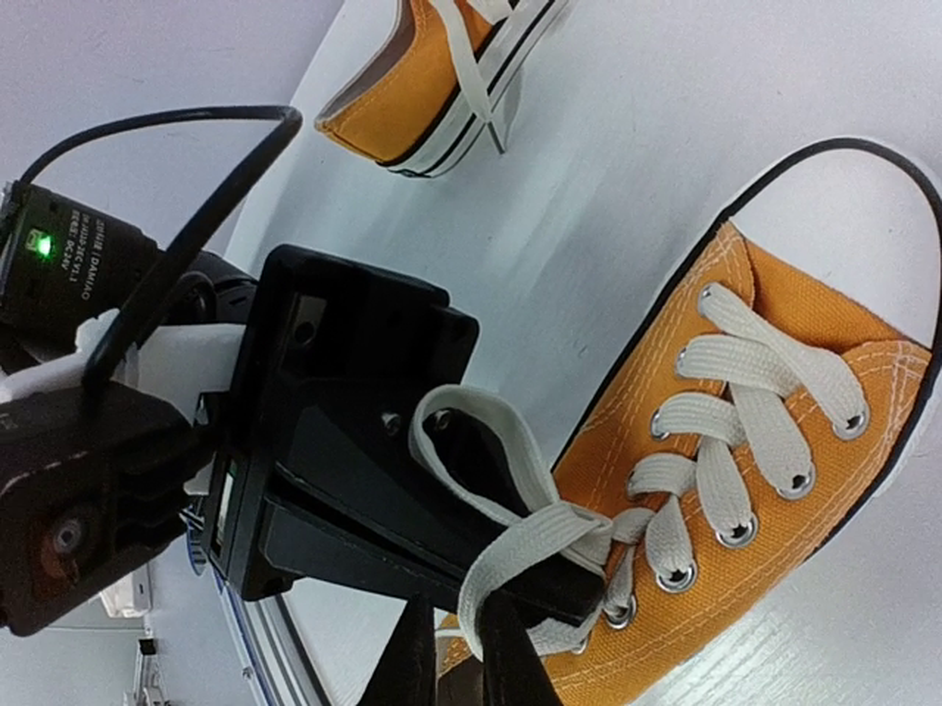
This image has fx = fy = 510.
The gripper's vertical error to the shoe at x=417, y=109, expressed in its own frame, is 9.3 centimeters up.
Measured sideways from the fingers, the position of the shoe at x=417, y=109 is 2.3 centimeters to the left.
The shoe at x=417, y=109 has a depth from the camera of 23.7 centimeters.
